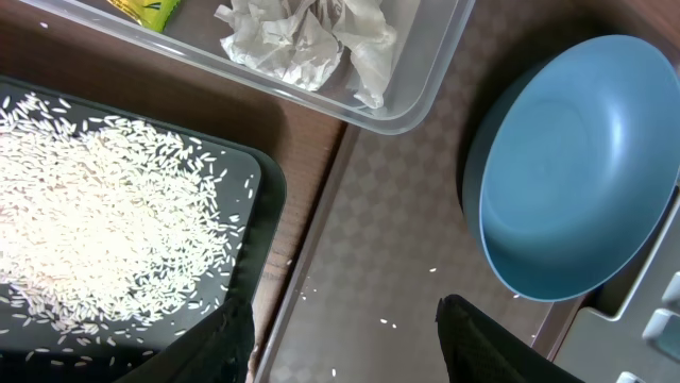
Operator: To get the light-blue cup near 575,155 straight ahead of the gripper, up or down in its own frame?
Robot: down
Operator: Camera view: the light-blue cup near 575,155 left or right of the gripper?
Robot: right
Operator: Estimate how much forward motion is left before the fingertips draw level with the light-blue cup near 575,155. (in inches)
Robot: 8.6 inches
